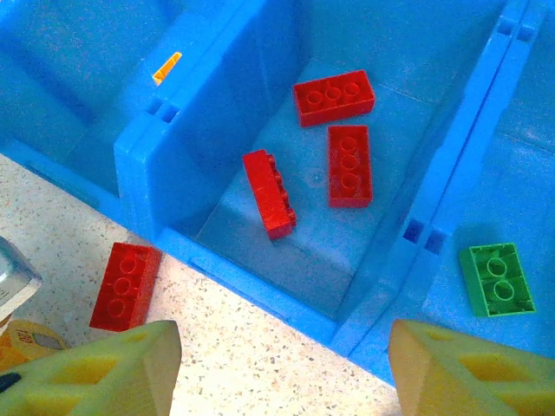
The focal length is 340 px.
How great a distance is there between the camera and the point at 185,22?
35.2 centimetres

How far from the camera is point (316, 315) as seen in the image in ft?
0.663

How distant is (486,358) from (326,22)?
10.88 inches

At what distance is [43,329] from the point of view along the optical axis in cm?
25.6

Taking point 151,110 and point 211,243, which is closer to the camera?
point 151,110

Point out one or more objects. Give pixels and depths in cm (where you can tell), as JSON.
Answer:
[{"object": "green lego", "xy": [496, 277], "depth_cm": 23.3}, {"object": "blue tray", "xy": [261, 287], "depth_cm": 21.1}, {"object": "yellow lego", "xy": [166, 68]}]

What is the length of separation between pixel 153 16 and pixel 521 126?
1.124ft

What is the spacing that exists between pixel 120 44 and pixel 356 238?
272 millimetres

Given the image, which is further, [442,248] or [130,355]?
[442,248]

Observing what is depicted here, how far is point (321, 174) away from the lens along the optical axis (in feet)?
0.943

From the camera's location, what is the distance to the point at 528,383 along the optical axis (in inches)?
2.34

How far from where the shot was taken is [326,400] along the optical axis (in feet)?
0.778

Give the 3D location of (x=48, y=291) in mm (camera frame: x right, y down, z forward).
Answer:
(-189, 66, 277)

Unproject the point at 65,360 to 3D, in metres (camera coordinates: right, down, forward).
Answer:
(-0.044, 0.031, 0.069)

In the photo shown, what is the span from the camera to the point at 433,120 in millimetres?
276

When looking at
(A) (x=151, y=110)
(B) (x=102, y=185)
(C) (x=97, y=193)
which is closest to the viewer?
(A) (x=151, y=110)

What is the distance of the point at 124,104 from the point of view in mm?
327

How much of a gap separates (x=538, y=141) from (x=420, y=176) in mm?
164
